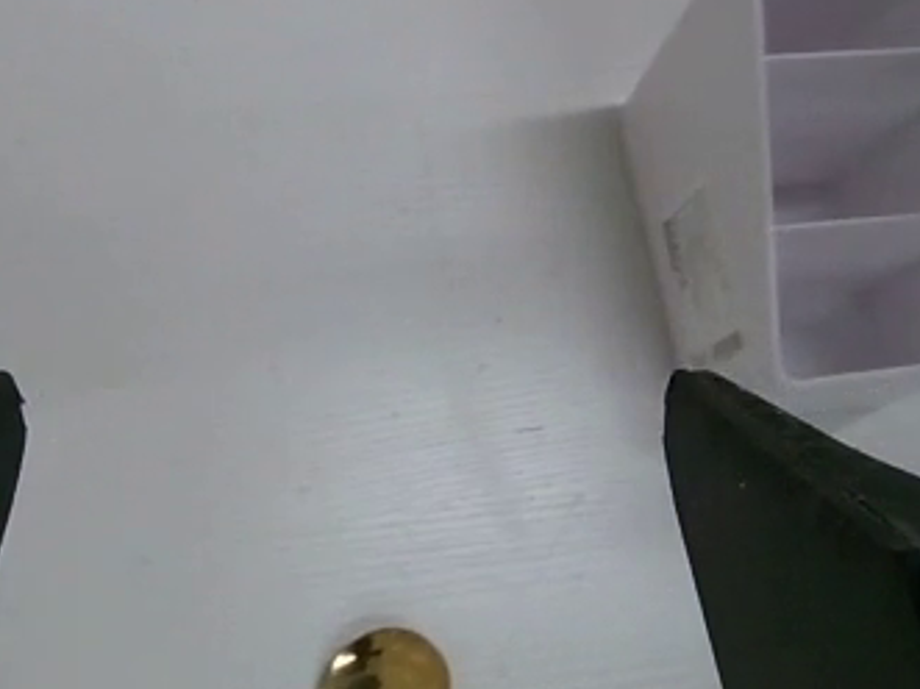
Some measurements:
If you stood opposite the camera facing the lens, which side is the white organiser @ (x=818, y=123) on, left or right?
left
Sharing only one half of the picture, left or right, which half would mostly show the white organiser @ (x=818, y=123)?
right
